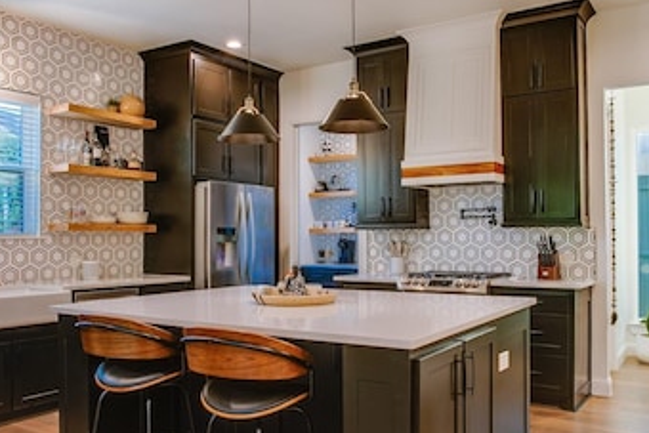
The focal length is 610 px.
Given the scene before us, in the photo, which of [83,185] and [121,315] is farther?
[83,185]

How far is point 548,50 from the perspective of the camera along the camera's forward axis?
15.9ft

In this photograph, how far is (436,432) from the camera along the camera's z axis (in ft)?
7.06

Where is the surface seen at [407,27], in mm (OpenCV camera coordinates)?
(717, -1621, 5355)

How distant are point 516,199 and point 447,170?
60cm

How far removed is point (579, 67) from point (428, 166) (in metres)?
1.37

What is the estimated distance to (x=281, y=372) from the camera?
2.15 metres

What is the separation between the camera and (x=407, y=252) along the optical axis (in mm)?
5793

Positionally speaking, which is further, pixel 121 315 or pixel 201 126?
pixel 201 126

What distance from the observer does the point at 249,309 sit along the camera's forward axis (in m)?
2.77

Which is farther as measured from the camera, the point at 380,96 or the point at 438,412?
the point at 380,96

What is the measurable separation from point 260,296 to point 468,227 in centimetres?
302

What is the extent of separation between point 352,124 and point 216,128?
2937mm

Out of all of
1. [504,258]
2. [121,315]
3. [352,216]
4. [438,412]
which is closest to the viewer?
[438,412]

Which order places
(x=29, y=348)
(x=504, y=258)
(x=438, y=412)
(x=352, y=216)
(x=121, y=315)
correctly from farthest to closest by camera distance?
(x=352, y=216) → (x=504, y=258) → (x=29, y=348) → (x=121, y=315) → (x=438, y=412)

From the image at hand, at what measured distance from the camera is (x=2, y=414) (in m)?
4.10

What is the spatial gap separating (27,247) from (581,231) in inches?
176

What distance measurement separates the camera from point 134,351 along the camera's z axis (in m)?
2.53

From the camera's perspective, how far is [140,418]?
10.2 ft

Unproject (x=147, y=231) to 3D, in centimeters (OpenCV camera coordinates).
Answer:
(-164, 15, 567)

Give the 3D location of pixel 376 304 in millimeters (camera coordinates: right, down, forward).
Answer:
(255, 431, 2929)

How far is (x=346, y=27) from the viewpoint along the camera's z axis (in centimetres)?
537

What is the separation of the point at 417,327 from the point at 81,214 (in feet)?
12.9
